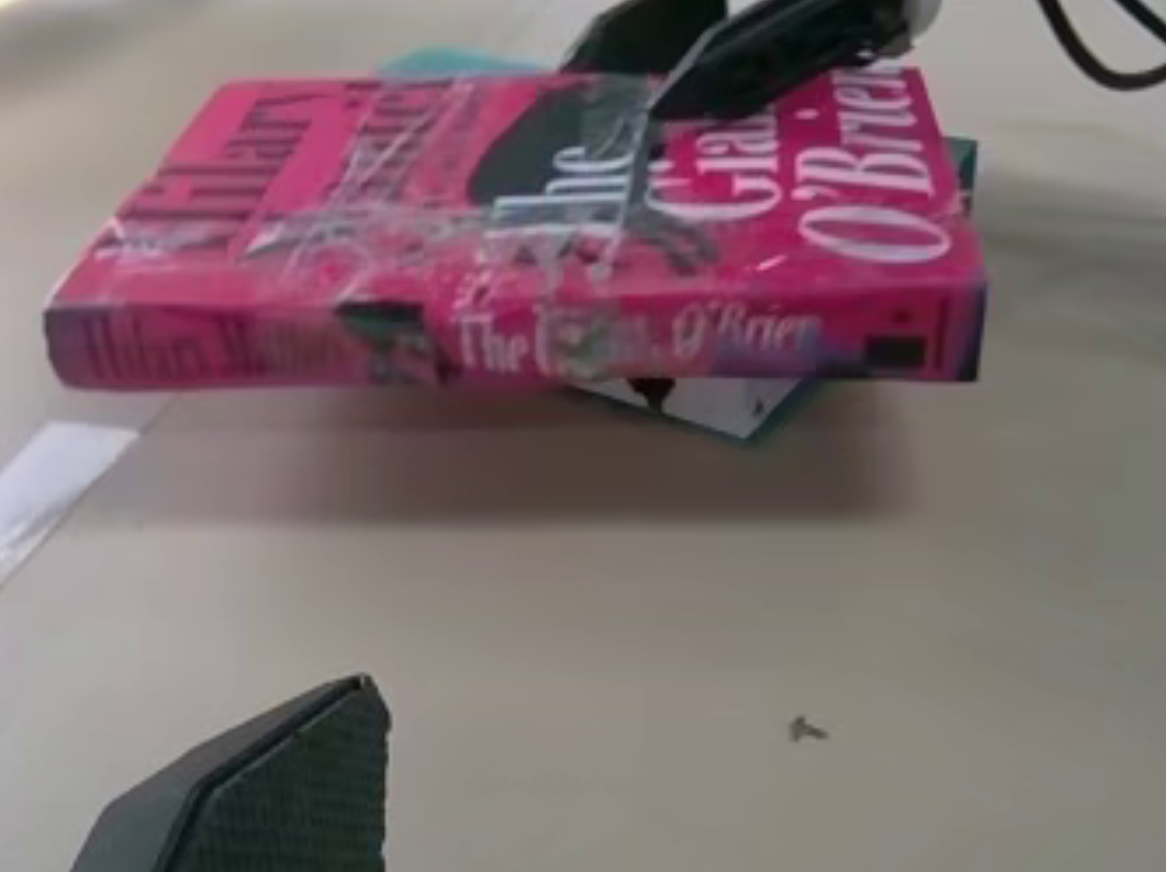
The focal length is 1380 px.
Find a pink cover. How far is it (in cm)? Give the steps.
Pixel: (341, 229)
Opposite edges: (102, 231), (963, 223)
Size in the image = √((963 - 102)² + (231 - 223)²) = 861 px
Physical size ≈ 23.3 cm
Distance = focal length · physical size / size in the image = 1380 · 23.3 / 861 = 37.3 cm
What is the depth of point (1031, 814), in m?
0.270
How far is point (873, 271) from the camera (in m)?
0.339
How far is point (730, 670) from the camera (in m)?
0.308
